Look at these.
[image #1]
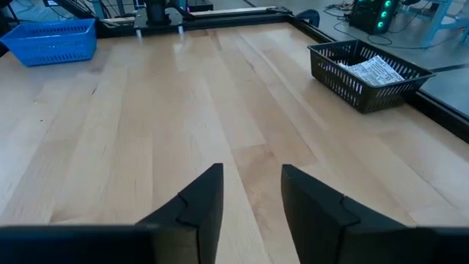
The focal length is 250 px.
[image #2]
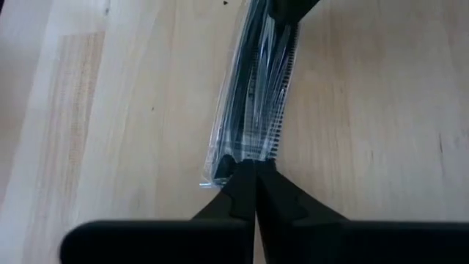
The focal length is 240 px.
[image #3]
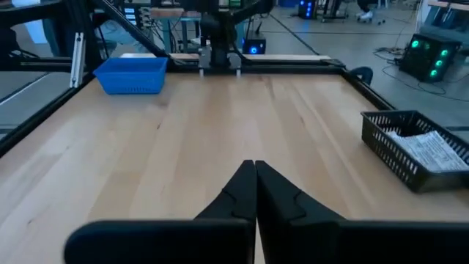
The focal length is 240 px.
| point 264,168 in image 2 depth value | 10 cm. |
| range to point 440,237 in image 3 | 3 cm. |
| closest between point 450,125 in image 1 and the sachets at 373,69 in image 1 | Point 450,125 in image 1. |
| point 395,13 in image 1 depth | 317 cm. |
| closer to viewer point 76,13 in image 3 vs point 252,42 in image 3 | Point 76,13 in image 3. |
